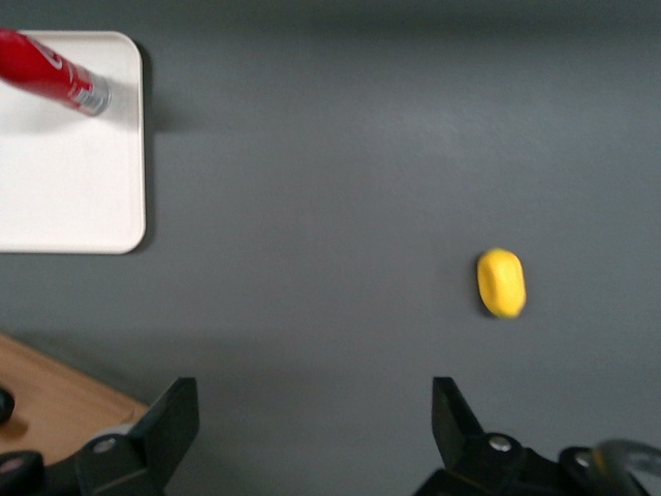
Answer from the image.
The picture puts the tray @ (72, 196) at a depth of 500 mm.
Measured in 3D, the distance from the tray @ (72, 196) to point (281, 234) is 270 mm.
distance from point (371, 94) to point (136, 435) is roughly 462 mm
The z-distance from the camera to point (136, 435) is 107 mm.
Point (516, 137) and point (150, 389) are 567 mm apart.
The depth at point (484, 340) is 509 mm.
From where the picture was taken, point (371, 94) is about 489 mm away.
